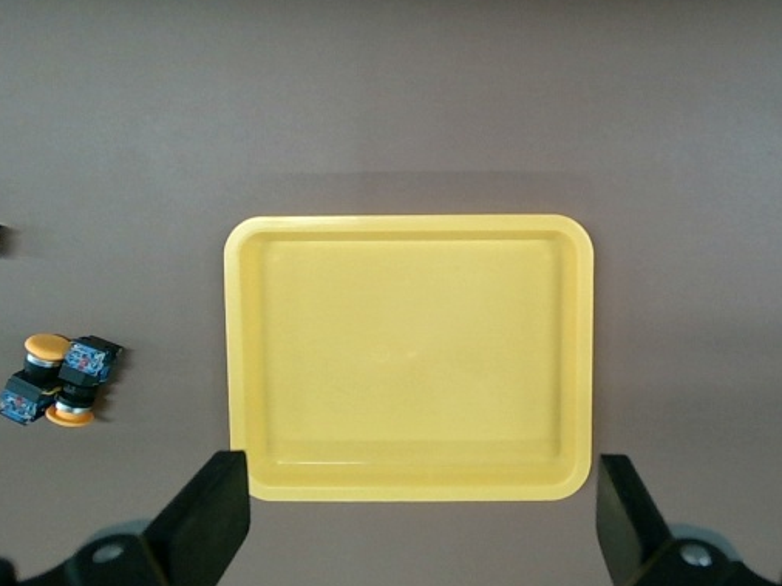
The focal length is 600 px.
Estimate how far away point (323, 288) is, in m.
0.570
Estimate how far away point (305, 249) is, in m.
0.568
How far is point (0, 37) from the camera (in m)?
0.557
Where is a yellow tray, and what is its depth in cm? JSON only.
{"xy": [411, 359], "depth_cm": 57.4}
